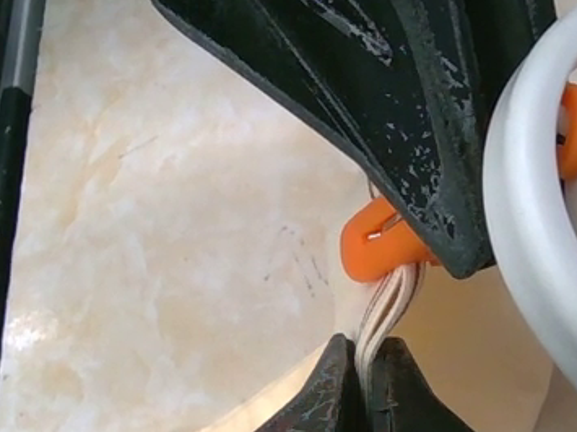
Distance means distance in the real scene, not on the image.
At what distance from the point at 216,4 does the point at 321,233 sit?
15.7 centimetres

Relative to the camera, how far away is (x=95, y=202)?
0.327 m

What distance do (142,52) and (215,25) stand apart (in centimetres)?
24.0

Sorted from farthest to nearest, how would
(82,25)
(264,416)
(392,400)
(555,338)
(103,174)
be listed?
(82,25) > (103,174) > (264,416) > (392,400) > (555,338)

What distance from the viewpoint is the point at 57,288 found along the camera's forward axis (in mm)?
312

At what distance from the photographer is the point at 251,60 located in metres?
0.128

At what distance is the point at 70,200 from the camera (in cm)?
33.2

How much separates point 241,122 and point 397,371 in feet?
0.706

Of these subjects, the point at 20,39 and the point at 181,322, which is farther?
the point at 20,39

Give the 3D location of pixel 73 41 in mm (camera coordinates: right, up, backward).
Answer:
(-106, 88, -380)

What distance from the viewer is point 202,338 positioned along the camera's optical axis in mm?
276

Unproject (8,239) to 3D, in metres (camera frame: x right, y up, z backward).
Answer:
(-0.124, -0.011, -0.338)

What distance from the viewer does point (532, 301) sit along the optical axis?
81 millimetres

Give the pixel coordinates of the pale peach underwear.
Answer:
(387, 307)

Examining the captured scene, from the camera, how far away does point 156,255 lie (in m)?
0.301

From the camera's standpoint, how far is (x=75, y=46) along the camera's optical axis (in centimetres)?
37.8

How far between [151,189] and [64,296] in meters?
0.058

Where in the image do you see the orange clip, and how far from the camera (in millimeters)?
(379, 239), 137 millimeters

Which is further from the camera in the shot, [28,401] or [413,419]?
[28,401]
